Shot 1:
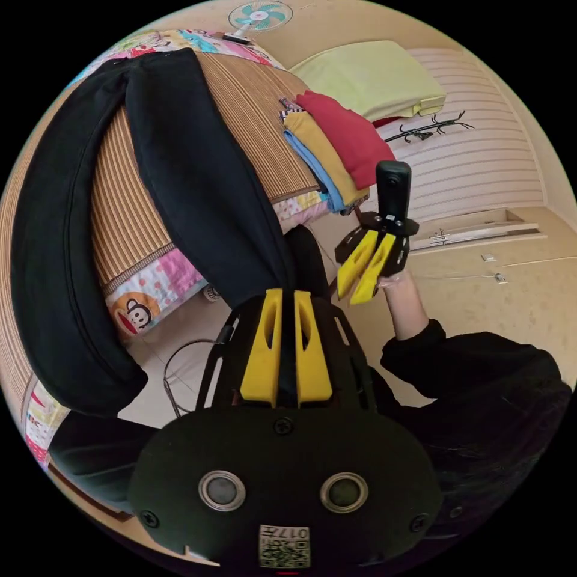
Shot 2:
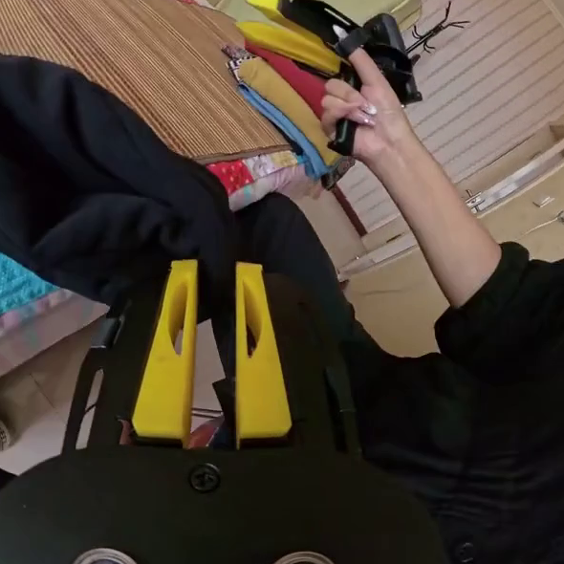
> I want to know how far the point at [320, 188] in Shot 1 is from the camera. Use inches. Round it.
16
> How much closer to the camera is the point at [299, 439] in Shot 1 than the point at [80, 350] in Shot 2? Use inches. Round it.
25
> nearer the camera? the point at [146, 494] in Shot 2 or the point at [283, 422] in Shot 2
point at [146, 494] in Shot 2
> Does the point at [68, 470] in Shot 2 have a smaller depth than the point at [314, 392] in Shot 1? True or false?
True.
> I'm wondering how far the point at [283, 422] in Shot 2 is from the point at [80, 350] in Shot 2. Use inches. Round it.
36
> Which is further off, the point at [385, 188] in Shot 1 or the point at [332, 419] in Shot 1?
point at [385, 188] in Shot 1
